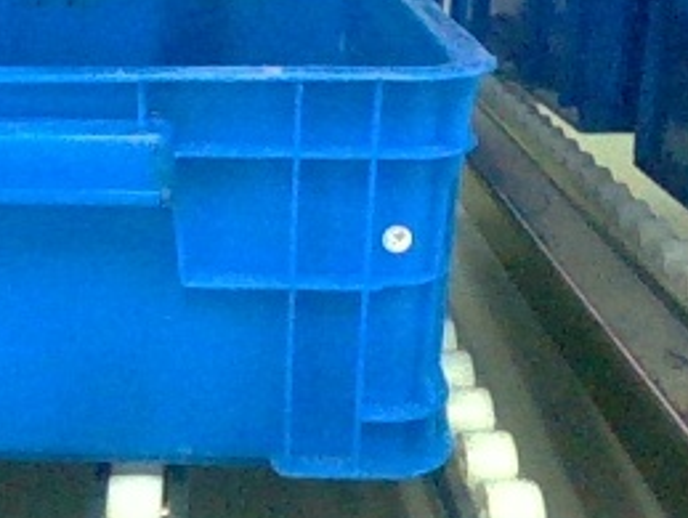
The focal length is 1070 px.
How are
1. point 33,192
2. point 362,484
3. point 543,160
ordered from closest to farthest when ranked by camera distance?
1. point 33,192
2. point 362,484
3. point 543,160

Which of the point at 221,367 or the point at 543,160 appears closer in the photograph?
the point at 221,367

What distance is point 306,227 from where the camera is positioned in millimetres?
374

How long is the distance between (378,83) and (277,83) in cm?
3.3

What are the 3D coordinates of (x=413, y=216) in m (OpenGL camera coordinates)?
(0.023, 0.015, -0.379)

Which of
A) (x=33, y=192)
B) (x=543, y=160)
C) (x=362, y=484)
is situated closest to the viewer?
(x=33, y=192)

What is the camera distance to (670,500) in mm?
460

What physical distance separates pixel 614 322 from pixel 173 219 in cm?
26.1

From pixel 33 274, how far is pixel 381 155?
13.0 cm

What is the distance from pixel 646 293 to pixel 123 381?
297 mm

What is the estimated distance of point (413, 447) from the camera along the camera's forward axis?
0.415m

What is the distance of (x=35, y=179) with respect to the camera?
342 millimetres

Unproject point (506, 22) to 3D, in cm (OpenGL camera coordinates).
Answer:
(15.2, 22.7, -104.6)

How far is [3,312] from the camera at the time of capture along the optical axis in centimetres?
37.7

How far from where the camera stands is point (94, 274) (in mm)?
374

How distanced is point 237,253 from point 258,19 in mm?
419

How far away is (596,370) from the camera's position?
1.753ft

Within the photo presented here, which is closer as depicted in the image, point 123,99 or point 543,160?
point 123,99

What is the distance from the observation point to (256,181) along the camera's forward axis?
365 millimetres

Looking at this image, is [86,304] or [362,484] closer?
[86,304]

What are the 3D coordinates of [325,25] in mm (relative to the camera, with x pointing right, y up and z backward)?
(-14, 167, -761)

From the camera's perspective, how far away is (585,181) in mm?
777

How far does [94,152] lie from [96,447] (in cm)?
12.7
